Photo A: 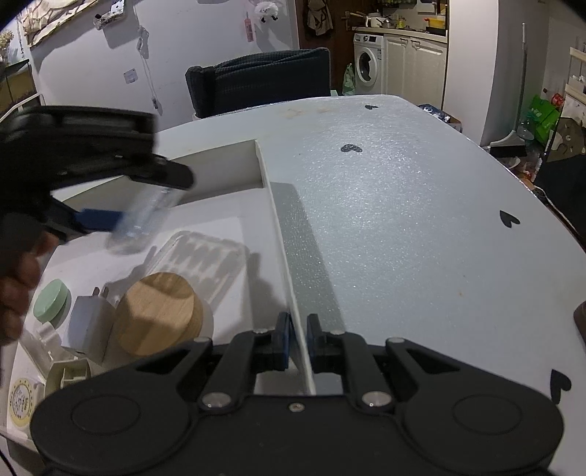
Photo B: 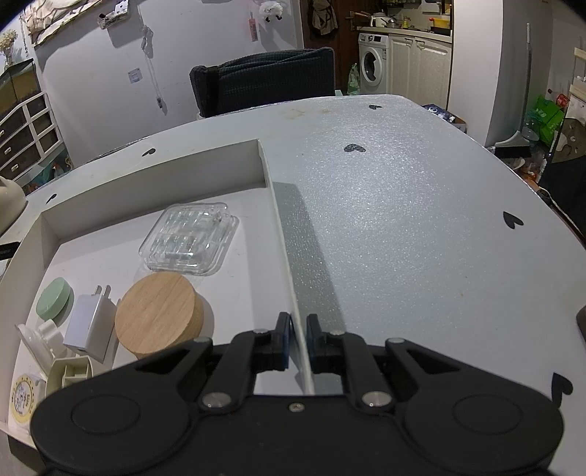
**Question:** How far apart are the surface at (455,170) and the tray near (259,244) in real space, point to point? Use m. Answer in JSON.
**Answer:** {"result_m": 0.247}

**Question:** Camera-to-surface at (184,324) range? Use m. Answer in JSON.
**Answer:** {"result_m": 0.156}

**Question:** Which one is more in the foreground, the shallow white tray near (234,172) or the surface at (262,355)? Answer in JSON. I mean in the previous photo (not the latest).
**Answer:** {"result": "surface at (262,355)"}

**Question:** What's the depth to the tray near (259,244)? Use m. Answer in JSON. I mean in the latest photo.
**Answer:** {"result_m": 0.221}

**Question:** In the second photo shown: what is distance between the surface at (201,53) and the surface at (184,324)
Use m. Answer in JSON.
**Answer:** {"result_m": 1.078}

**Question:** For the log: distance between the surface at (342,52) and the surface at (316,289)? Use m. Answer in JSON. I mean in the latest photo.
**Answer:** {"result_m": 3.183}

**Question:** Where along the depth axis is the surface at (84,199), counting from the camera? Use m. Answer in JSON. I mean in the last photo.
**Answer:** {"result_m": 0.248}

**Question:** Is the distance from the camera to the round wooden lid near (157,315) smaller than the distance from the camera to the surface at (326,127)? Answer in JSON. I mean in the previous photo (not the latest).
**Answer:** {"result": true}

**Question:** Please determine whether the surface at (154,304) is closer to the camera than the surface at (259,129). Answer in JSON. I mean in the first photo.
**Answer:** {"result": true}

